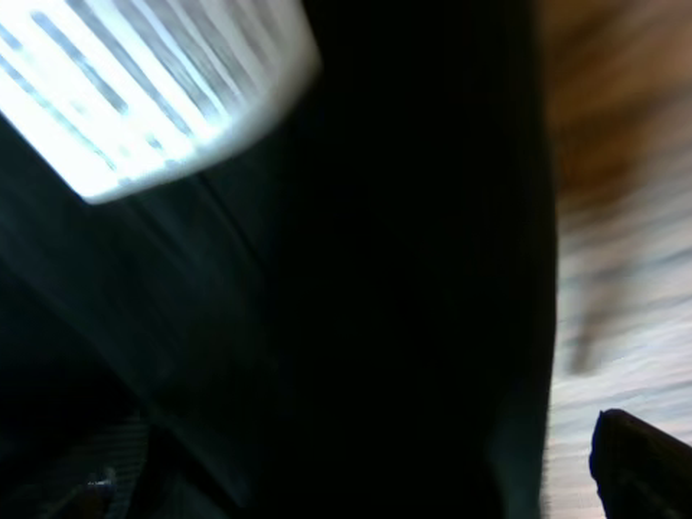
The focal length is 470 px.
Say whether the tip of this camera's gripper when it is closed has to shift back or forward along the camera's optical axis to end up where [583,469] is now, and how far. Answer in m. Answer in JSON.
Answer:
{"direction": "forward", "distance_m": 0.022}

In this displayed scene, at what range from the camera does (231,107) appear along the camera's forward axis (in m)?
0.081

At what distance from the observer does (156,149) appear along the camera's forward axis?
0.288 feet

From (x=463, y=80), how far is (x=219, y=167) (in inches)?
1.80

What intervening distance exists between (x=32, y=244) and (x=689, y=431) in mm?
152

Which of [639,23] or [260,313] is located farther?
[260,313]

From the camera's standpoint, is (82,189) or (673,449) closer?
(673,449)

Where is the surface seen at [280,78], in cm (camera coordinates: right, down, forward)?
(-1.1, -3.0, 7.8)

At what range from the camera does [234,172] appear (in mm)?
88

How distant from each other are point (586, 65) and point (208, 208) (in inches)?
2.77

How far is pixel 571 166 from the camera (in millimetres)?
78

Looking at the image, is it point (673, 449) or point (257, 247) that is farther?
point (257, 247)

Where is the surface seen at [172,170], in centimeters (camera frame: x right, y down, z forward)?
(-3.2, -1.7, 9.0)

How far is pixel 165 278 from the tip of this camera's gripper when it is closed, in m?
0.053

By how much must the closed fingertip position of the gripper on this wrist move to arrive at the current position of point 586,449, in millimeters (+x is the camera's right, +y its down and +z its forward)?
(56, 13, 18)

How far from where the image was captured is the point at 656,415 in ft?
0.335

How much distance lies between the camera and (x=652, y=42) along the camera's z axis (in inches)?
2.60

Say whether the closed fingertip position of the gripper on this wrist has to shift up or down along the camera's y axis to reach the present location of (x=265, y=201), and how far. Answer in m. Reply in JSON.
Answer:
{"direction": "up", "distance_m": 0.045}

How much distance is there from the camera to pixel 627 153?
0.075 meters

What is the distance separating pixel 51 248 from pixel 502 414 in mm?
108

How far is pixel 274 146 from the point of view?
84mm

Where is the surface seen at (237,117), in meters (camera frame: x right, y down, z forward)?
(-0.019, -0.025, 0.082)

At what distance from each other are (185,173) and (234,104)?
0.017 metres

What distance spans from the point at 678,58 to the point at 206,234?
8.6cm

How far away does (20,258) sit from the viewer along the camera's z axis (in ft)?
0.347
